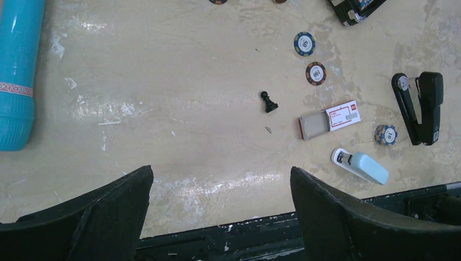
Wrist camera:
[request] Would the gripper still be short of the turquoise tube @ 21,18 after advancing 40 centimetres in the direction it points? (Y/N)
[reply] N.
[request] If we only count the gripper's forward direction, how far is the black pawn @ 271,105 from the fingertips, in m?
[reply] 0.186 metres ahead.
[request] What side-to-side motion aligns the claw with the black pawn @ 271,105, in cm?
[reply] From here, 6.5 centimetres to the right.
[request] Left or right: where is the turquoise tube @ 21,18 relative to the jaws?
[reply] Left, that's it.
